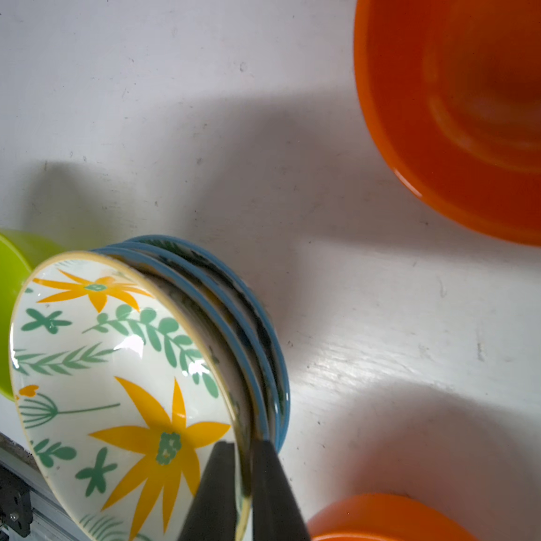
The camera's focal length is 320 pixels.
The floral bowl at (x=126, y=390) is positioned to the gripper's left.
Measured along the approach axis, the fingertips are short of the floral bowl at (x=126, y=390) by 6.0 cm.
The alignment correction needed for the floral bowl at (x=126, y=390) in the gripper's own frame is 6.0 cm to the left and 3.4 cm down.
